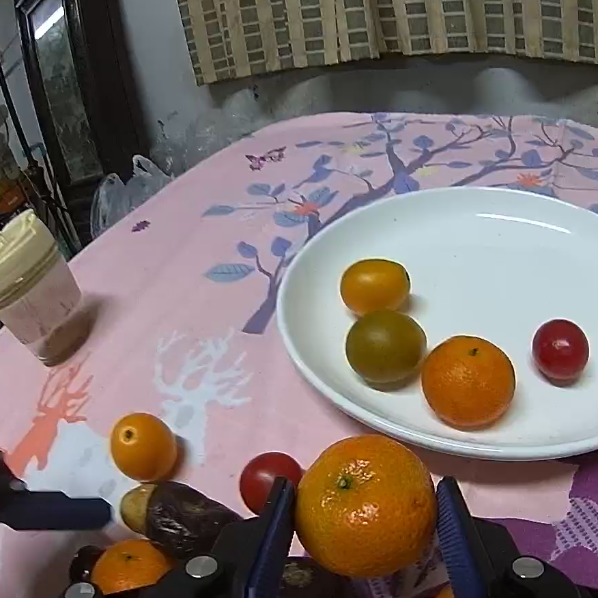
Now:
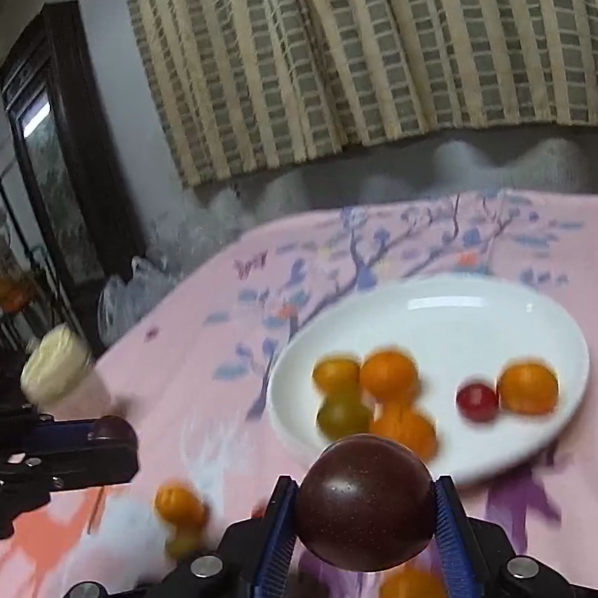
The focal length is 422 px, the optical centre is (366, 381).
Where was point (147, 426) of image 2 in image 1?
[118, 336]
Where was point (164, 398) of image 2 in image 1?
[144, 300]
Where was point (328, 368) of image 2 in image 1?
[363, 272]
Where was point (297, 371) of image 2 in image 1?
[318, 278]
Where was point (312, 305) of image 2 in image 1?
[338, 204]
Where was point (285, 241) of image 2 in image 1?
[308, 138]
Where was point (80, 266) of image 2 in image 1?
[79, 165]
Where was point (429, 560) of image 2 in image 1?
hidden
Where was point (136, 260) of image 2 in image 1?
[137, 158]
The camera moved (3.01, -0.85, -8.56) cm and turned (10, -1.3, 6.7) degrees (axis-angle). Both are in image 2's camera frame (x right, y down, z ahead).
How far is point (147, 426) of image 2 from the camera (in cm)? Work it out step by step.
In image 1: (118, 336)
Lens distortion: too large to triangulate
Depth by eye ≈ 39.5 cm
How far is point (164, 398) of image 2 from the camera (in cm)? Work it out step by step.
In image 1: (144, 300)
Lens distortion: too large to triangulate
Depth by eye ≈ 42.5 cm
